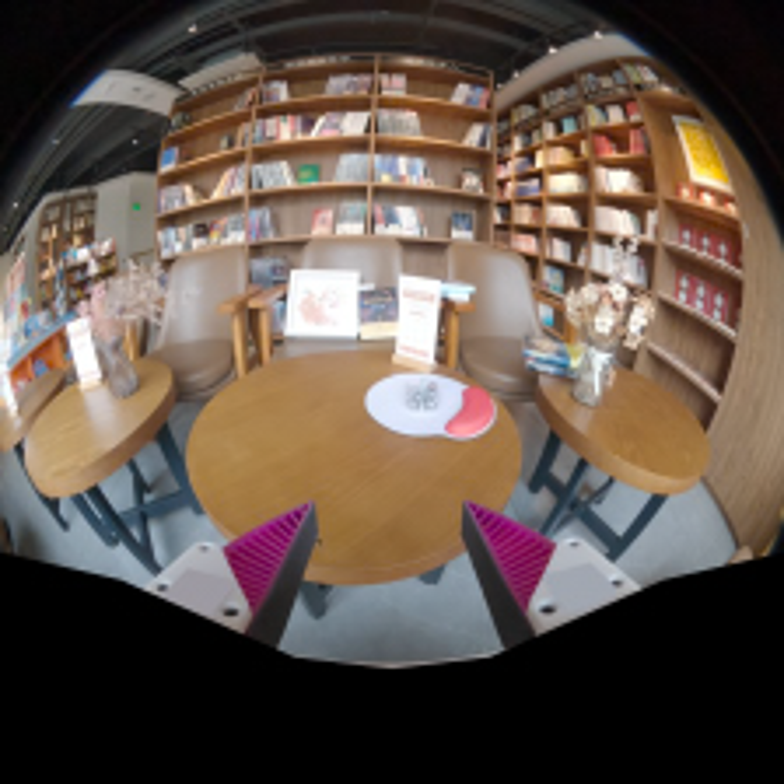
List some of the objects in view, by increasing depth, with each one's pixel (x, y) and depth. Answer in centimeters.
white and red mouse pad: [463, 414]; 55.9 cm
glass vase: [593, 376]; 59.8 cm
white sign stand: [418, 299]; 67.9 cm
brown leather chair: [204, 327]; 118.7 cm
framed picture: [323, 302]; 120.2 cm
book: [379, 306]; 121.9 cm
brown leather chair: [376, 260]; 126.0 cm
brown leather chair: [491, 337]; 133.2 cm
book: [306, 173]; 179.7 cm
book: [351, 215]; 186.7 cm
book: [323, 218]; 203.6 cm
book: [463, 225]; 204.9 cm

